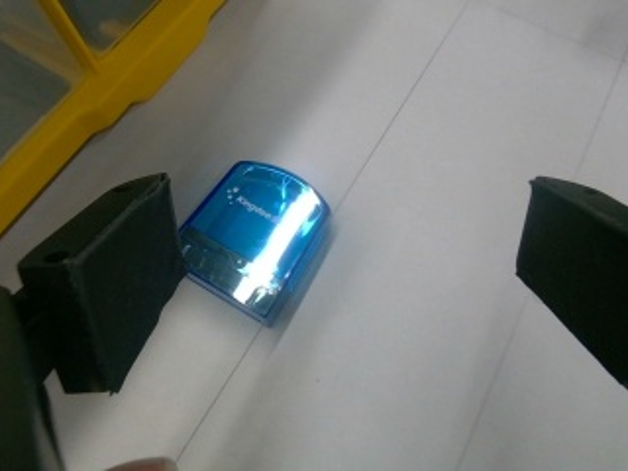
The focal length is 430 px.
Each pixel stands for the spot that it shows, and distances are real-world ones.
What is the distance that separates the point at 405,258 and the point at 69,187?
159 mm

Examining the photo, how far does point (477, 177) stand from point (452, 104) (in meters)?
0.04

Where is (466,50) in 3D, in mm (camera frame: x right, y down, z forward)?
(86, -104, 237)

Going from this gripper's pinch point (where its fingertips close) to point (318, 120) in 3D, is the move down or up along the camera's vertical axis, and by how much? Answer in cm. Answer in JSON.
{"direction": "up", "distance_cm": 5.4}

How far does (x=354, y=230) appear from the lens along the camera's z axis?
194 mm

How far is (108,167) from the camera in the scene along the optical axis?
8.09 inches

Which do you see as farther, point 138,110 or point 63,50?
point 138,110

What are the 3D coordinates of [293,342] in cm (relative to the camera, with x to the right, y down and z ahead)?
(-0.8, 4.4, 17.5)

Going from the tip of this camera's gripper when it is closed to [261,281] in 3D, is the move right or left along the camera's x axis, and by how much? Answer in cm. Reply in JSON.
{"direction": "left", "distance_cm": 2.6}

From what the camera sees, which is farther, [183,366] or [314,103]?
[314,103]

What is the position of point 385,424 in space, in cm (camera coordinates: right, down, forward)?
(2.8, 7.3, 16.4)

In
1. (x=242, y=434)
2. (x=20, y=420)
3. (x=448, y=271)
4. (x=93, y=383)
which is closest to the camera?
(x=20, y=420)

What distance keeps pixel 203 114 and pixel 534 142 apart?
0.17m

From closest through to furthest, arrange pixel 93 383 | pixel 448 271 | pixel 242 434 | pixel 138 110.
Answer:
pixel 93 383, pixel 242 434, pixel 448 271, pixel 138 110

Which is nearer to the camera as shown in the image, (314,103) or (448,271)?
(448,271)

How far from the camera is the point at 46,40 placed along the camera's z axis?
0.17 m

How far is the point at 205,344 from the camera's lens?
175 mm

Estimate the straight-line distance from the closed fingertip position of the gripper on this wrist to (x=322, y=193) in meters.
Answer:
0.10

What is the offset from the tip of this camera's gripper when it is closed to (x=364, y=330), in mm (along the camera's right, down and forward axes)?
(14, 44, 70)

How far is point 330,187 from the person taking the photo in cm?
20.2

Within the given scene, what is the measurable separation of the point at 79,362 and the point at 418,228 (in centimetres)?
15.3

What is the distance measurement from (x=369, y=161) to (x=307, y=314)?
0.08 m

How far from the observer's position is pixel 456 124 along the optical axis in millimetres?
217

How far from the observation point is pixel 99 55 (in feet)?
0.64

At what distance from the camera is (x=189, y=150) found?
0.688 feet

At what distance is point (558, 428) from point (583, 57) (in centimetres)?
19.9

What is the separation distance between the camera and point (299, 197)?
0.18 meters
